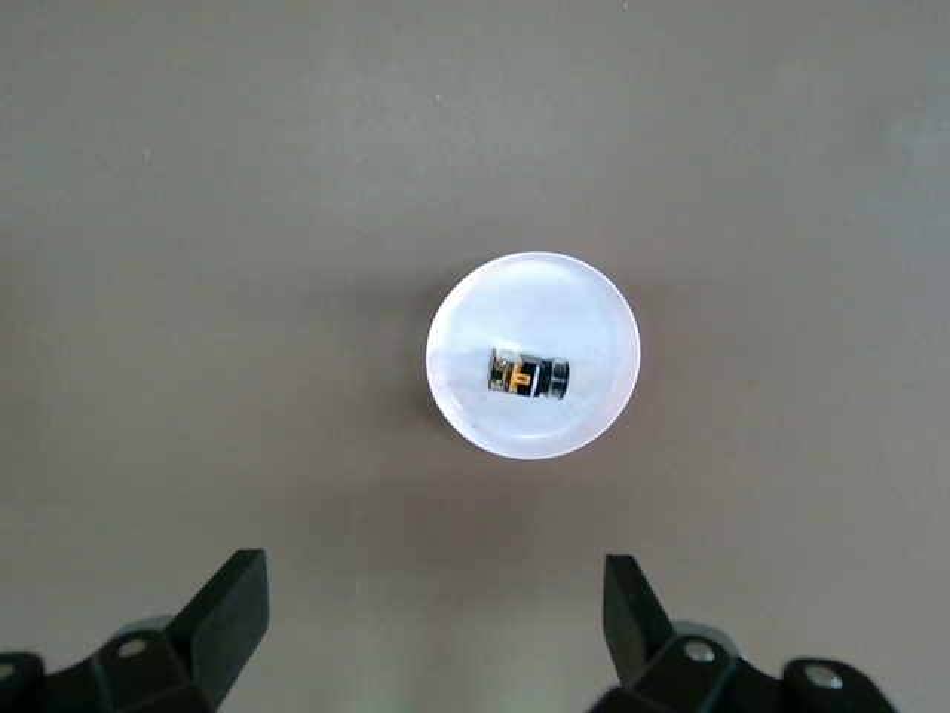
### Could you estimate how far the plate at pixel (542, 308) is from the camera, in m?
0.501 m

### Move the jaws to point at the plate: how far each way, in m?
right 0.070 m, up 0.064 m

